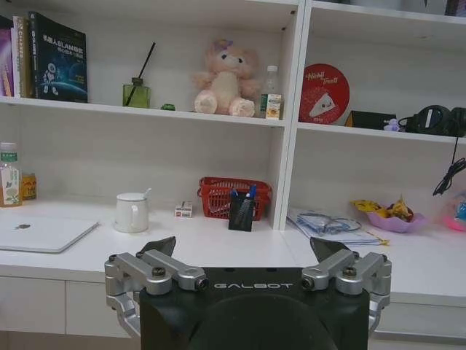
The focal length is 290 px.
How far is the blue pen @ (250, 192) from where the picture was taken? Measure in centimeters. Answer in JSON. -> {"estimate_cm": 90.1}
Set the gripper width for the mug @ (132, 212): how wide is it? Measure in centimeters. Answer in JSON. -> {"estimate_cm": 8.8}
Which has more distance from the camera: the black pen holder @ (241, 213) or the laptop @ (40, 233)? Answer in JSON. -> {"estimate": "black pen holder"}
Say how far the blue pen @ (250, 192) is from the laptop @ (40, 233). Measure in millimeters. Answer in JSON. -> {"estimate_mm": 580}
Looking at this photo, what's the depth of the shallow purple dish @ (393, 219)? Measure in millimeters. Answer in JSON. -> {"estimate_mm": 968}
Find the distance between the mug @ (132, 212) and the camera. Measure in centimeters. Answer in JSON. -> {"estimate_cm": 76.8}
